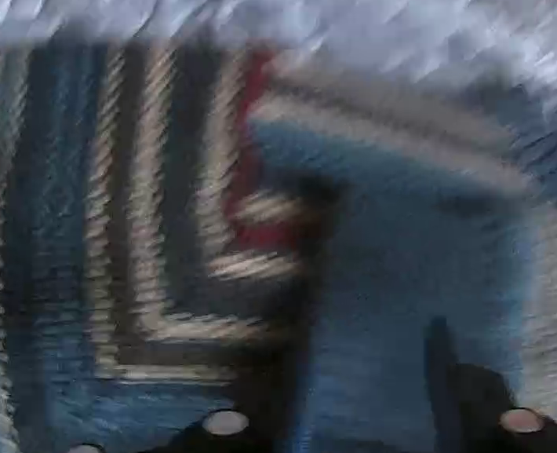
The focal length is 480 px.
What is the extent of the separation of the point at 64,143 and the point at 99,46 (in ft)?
0.15

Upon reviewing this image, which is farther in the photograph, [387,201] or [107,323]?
[387,201]

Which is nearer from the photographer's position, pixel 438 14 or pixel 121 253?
pixel 121 253

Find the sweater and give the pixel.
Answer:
(58,223)

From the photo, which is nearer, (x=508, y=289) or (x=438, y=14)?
(x=508, y=289)

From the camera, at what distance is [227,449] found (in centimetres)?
8.1

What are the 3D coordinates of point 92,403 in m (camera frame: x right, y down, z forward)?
(-0.062, 0.056, 0.139)

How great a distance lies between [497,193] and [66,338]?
0.18m

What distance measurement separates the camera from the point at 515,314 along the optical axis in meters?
0.18

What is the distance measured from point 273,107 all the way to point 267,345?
89 mm

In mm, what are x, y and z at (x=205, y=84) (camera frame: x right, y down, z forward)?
(-30, -55, 183)

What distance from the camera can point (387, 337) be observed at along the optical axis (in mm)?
166

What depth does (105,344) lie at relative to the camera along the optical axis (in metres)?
0.15

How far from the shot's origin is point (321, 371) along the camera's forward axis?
0.16 meters

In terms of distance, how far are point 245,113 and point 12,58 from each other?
0.349 ft

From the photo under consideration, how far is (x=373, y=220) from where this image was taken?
17.9 centimetres

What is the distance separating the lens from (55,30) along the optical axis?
7.33 inches

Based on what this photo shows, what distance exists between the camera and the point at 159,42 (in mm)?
186
